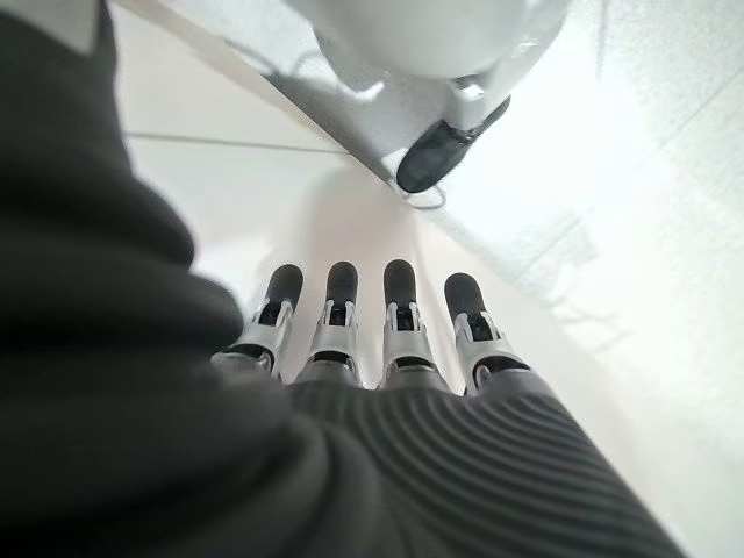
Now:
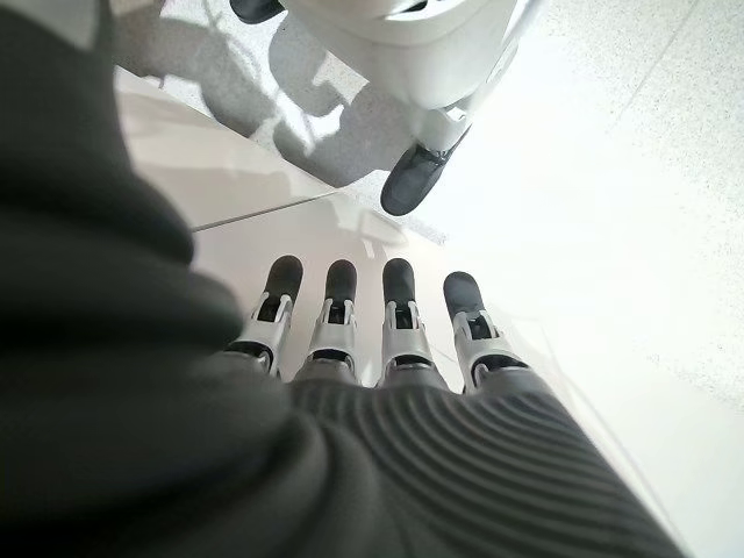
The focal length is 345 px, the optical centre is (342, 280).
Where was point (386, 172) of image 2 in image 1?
[407, 145]
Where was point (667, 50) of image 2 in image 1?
out of view
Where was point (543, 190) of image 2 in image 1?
[574, 195]
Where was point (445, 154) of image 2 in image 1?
[471, 132]
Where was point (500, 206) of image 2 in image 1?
[522, 204]
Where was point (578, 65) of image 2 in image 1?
[646, 60]
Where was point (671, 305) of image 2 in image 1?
[687, 350]
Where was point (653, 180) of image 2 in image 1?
[702, 208]
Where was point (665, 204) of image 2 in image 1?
[709, 237]
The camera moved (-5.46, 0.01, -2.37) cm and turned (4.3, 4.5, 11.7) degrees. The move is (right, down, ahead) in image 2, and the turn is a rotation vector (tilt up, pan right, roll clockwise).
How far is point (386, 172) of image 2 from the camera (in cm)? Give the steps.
Same point in image 1: (407, 145)
Lens distortion: small
Without the rotation = (407, 145) rotated by (-4.3, -4.5, -11.7) degrees = (353, 168)
Parallax in x = 353 - 386 = -33 px
Pixels from centre = 353 - 342 = 11 px
Depth = (focal length * move right - pixels from centre * move ahead) / parallax = (345 * (-5.46) - 11 * (-2.37)) / (-33) = (-1883.7 - (-26.07)) / (-33) = -1857.63 / (-33) = 56.3 cm
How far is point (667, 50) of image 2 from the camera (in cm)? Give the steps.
Same point in image 1: out of view, so can't triangulate
Depth ≈ 46.3 cm
